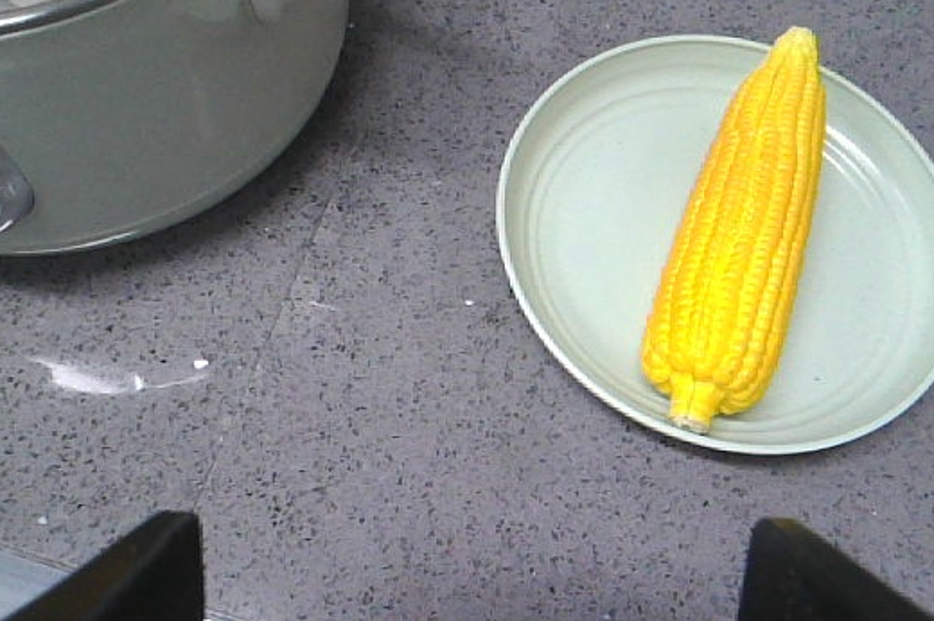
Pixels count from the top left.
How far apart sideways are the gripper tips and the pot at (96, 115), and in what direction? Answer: left by 11.7 cm
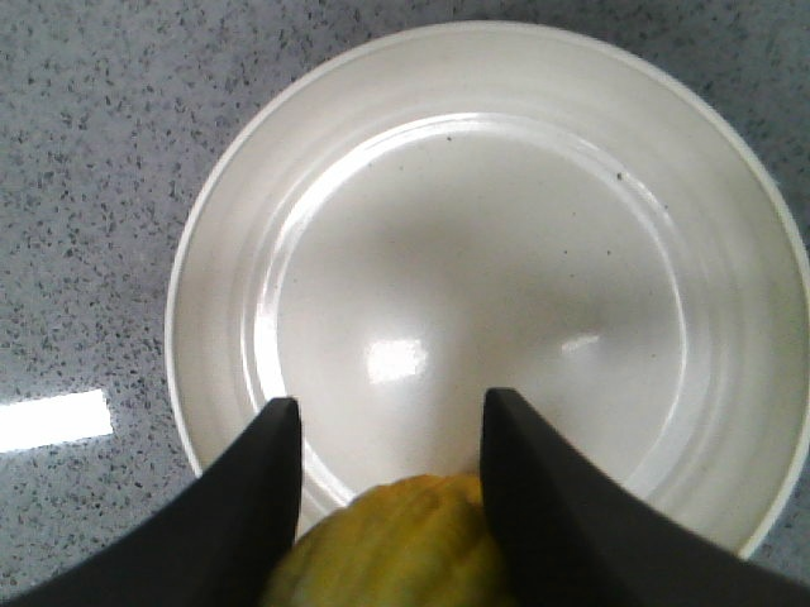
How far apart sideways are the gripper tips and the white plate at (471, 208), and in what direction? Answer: right by 2.7 cm
